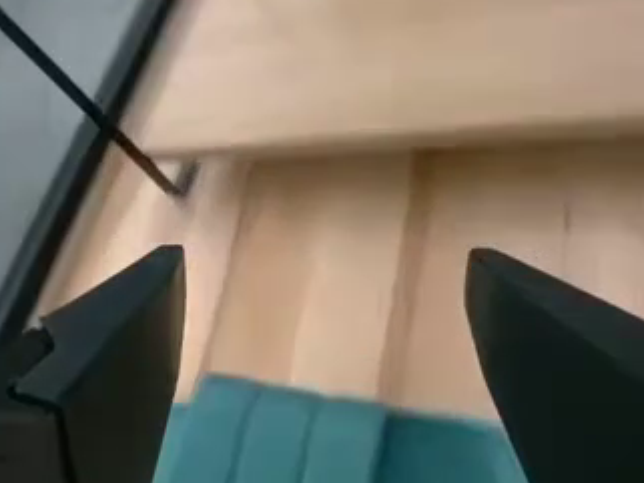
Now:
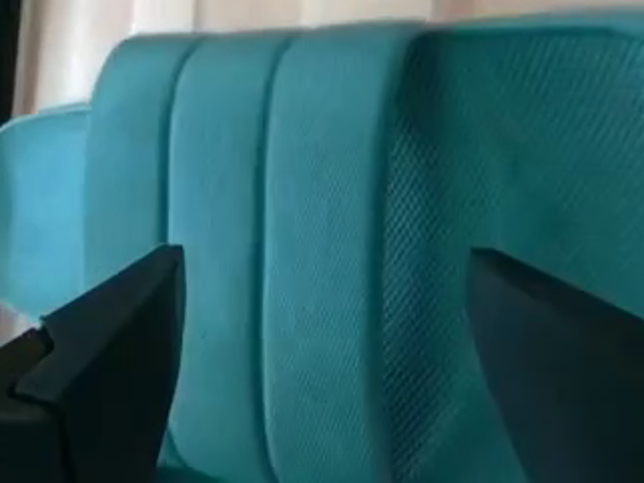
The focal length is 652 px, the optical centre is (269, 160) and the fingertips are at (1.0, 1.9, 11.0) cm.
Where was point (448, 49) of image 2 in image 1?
[401, 423]
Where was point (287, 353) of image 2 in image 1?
out of view
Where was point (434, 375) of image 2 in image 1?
out of view
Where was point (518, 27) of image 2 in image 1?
[437, 418]
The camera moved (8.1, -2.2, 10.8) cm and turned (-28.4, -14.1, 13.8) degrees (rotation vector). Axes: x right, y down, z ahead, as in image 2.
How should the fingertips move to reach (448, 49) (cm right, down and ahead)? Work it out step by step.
Same point in image 1: (401, 423)
Lens distortion: small
Without the rotation = (401, 423) rotated by (28.4, 14.1, -13.8) degrees = (592, 36)
Disparity in x = 592 - 448 = 144 px
Pixels from centre = 592 - 269 = 323 px
Depth = (focal length * move right - pixels from centre * move ahead) / disparity = (652 * 8.1 - 323 * 10.8) / 144 = (5281.2 - 3488.4) / 144 = 1792.8 / 144 = 12.4 cm
Right of the camera = (x - centre x) * depth / focal length = (448 - 269) * 12.4 / 652 = 3.4 cm
Down from the camera = (y - centre y) * depth / focal length = (49 - 160) * 12.4 / 652 = -2.1 cm
From the fingertips = (right, down, depth) - fingertips = (3.4, -2.1, 12.4) - (1.0, 1.9, 11.0) = (2.4, -4.0, 1.4) cm
Between the fingers? no
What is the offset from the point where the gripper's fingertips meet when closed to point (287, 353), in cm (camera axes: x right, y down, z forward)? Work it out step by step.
Same point in image 1: out of view, so can't triangulate
Estimated depth ~ 11.9 cm
Right of the camera = (x - centre x) * depth / focal length = (287 - 269) * 11.9 / 652 = 0.3 cm
Down from the camera = (y - centre y) * depth / focal length = (353 - 160) * 11.9 / 652 = 3.5 cm
From the fingertips = (right, down, depth) - fingertips = (0.3, 3.5, 11.9) - (1.0, 1.9, 11.0) = (-0.7, 1.6, 0.9) cm
Between the fingers? no
